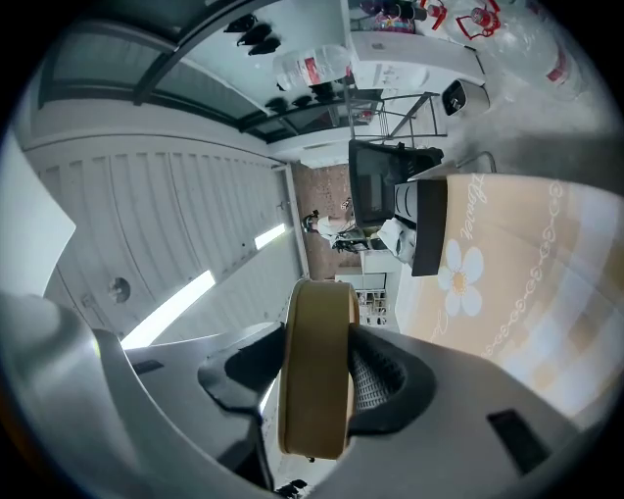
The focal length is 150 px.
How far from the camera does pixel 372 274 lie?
4876 millimetres

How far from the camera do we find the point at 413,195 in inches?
14.72

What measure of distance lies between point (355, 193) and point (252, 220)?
3218mm

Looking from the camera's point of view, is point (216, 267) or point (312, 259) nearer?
point (216, 267)

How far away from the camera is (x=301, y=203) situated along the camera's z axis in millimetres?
5258

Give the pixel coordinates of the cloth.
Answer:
(508, 272)

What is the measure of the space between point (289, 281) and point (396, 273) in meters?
3.581

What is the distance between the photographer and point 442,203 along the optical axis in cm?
33.1

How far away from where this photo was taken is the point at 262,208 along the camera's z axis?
12.762ft

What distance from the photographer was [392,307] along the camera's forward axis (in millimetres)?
3973

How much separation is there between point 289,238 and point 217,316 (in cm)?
370.4

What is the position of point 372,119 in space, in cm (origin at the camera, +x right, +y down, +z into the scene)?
(132.5, -289.9, 253.5)

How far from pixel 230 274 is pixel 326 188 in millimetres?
4009

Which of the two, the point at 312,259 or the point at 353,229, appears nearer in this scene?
the point at 353,229

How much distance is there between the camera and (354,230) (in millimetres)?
1651

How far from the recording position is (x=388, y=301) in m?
4.420

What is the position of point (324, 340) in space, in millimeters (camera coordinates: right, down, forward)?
(9, 63, 93)

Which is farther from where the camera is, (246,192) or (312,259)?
(312,259)
